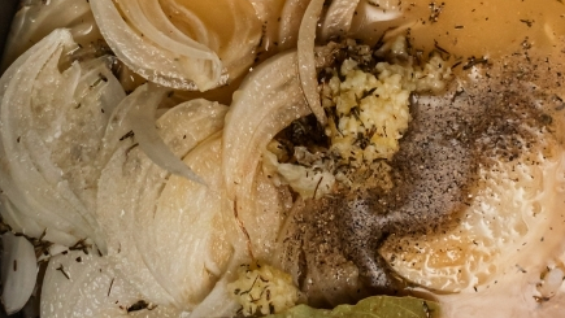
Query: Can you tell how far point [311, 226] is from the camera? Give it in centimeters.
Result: 40.9
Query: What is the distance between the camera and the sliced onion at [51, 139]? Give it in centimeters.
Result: 40.1
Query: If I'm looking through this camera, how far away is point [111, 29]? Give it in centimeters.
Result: 40.5
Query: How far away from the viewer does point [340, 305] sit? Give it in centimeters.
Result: 40.6
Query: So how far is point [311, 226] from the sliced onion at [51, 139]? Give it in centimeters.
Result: 6.9
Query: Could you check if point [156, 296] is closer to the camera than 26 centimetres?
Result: no
